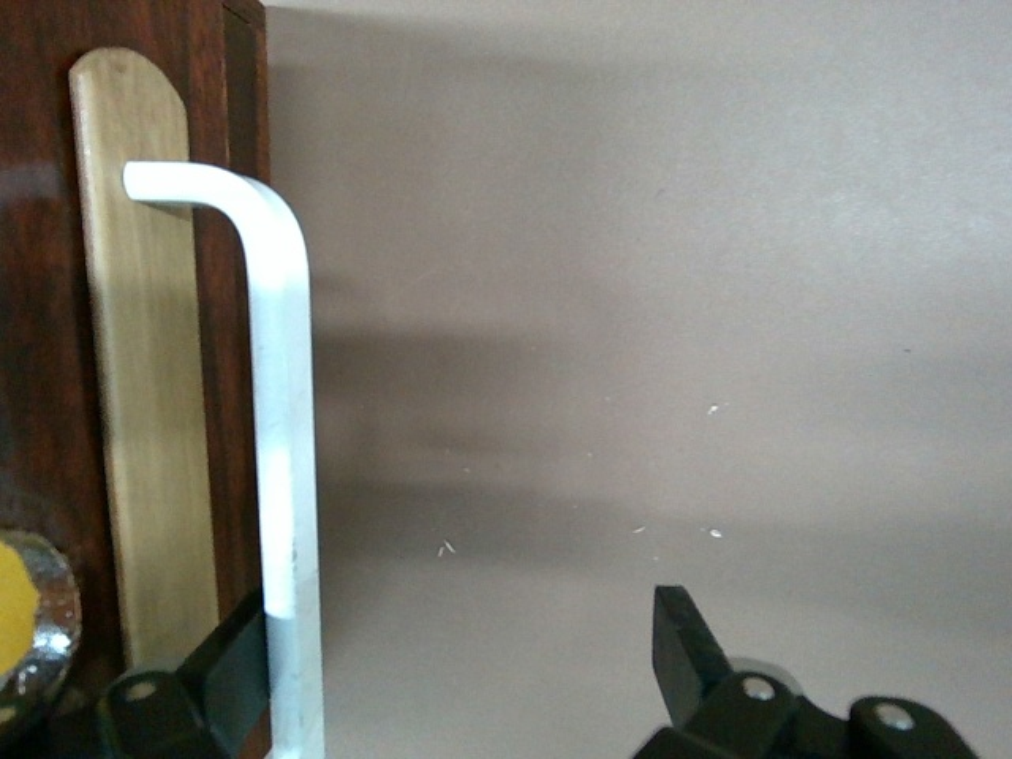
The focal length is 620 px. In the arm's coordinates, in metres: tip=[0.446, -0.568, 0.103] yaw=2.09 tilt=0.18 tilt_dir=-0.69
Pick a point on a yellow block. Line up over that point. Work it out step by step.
Yellow block: pixel (11, 570)
Going straight down, the gripper lands at: (530, 486)
Gap right in the image: about -0.083 m
Gap up in the image: about 0.032 m, after correcting for the viewing angle (in raw pixels, the point is below the landing spot)
Image right, in the arm's axes = (cos(yaw), sin(yaw)) = (cos(2.09), sin(2.09)) = (-0.496, 0.868)
Image up, in the arm's axes = (-sin(yaw), cos(yaw)) = (-0.868, -0.496)
Move = gap right * image right + gap up * image up = -0.083 * (-0.496, 0.868) + 0.032 * (-0.868, -0.496) = (0.013, -0.088) m
Goal = tip + move = (0.446, -0.568) + (0.013, -0.088) = (0.459, -0.656) m
Length of the move = sqrt(0.013^2 + (-0.088)^2) = 0.089 m
Lined up to begin with (within 0.02 m)? 0.089 >= 0.02, so no
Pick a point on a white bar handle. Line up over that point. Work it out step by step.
White bar handle: pixel (264, 222)
Going straight down, the gripper lands at: (530, 486)
Gap right in the image: about -0.030 m
Gap up in the image: about 0.100 m
Image right, in the arm's axes = (cos(yaw), sin(yaw)) = (cos(2.09), sin(2.09)) = (-0.496, 0.868)
Image up, in the arm's axes = (-sin(yaw), cos(yaw)) = (-0.868, -0.496)
Move = gap right * image right + gap up * image up = -0.030 * (-0.496, 0.868) + 0.100 * (-0.868, -0.496) = (-0.072, -0.076) m
Goal = tip + move = (0.446, -0.568) + (-0.072, -0.076) = (0.374, -0.644) m
Length of the move = sqrt((-0.072)^2 + (-0.076)^2) = 0.105 m
Lined up to begin with (within 0.02 m)? 0.105 >= 0.02, so no
